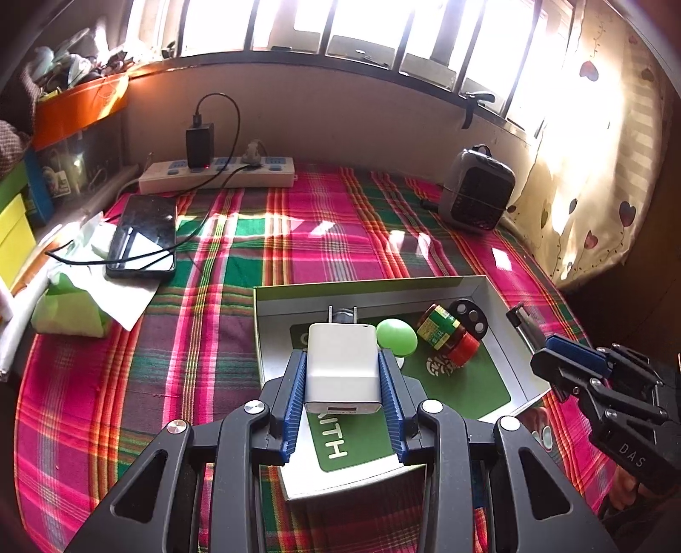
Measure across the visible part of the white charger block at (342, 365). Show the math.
Real size ≈ 4.2 cm
Edge pixels: (342, 323), (342, 414)
Size in pixels = 414 - 323 = 91 px
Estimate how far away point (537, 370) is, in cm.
12.9
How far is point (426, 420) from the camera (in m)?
0.074
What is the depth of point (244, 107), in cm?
37.5
